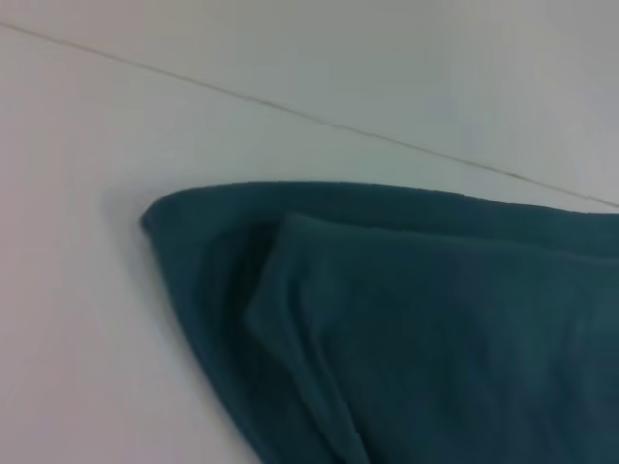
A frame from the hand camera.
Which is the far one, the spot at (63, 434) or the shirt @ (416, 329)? the shirt @ (416, 329)
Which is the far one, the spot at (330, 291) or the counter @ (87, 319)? the spot at (330, 291)
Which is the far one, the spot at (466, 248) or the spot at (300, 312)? the spot at (466, 248)
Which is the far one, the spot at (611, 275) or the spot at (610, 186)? the spot at (610, 186)
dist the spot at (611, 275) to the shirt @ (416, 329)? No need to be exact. 16 cm
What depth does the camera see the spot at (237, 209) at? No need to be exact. 25 cm
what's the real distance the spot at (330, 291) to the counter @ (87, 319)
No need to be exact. 9 cm
